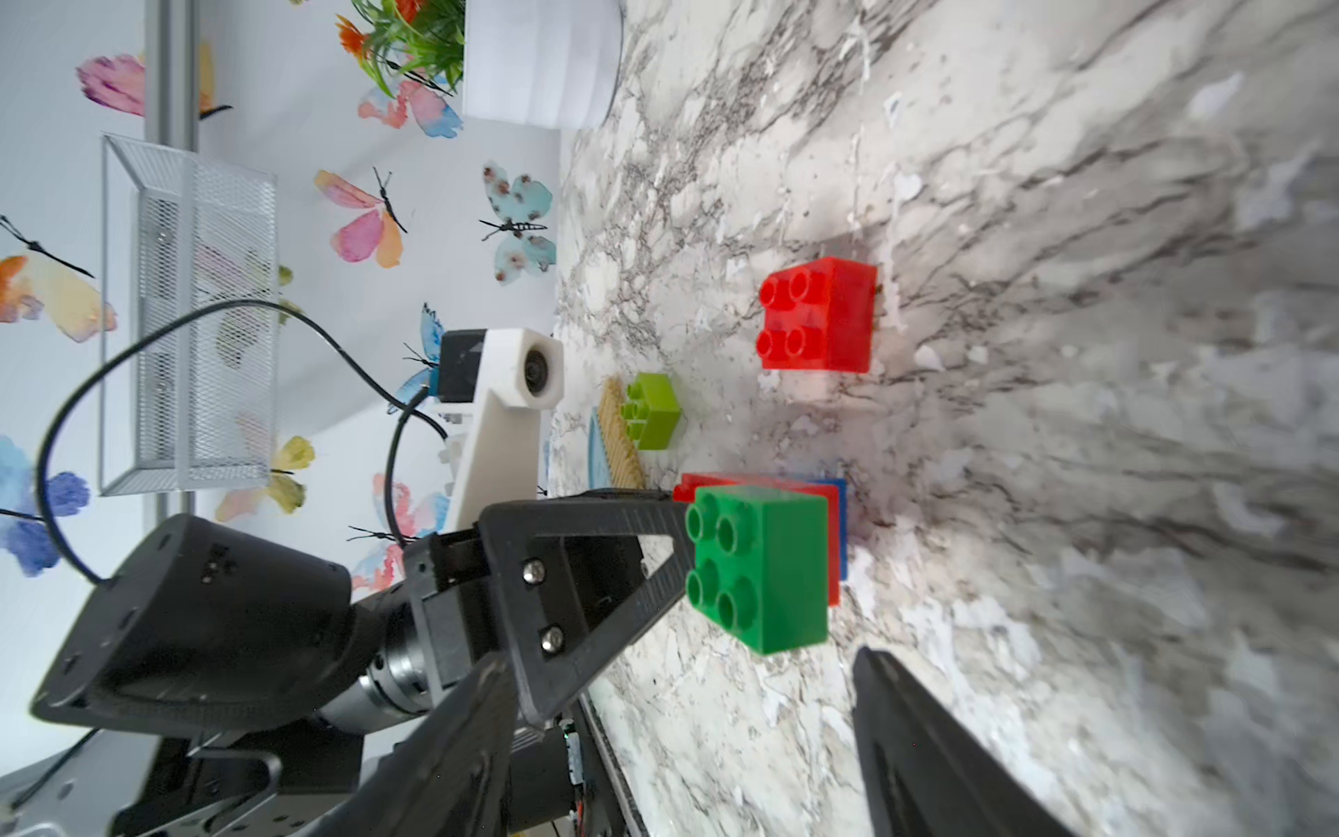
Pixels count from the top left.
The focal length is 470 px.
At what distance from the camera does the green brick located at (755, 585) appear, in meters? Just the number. 0.105
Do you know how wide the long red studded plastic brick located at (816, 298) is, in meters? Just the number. 0.035
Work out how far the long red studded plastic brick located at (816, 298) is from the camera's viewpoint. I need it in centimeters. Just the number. 14.3
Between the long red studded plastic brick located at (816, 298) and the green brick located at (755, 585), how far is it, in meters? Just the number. 0.083
